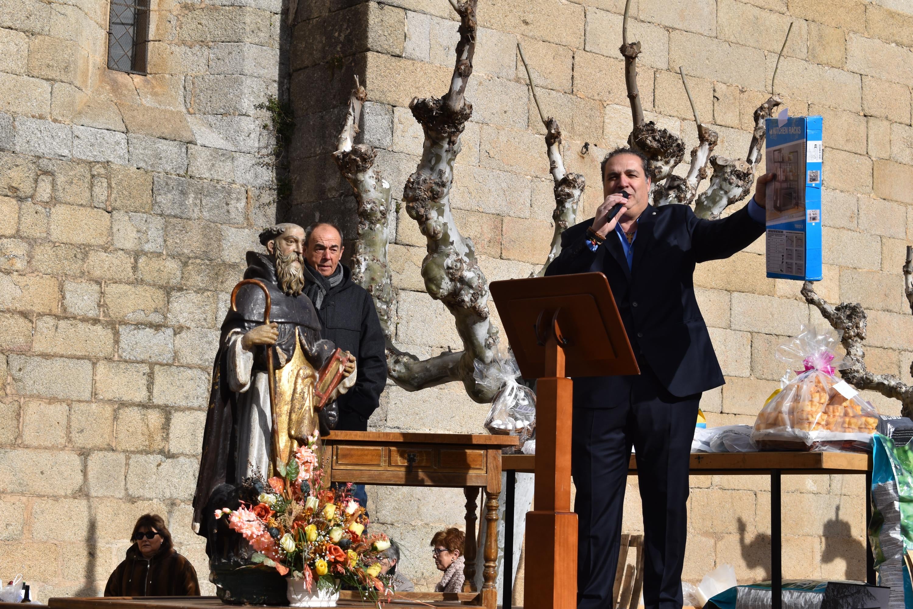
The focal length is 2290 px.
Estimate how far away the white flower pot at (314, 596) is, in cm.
757.0
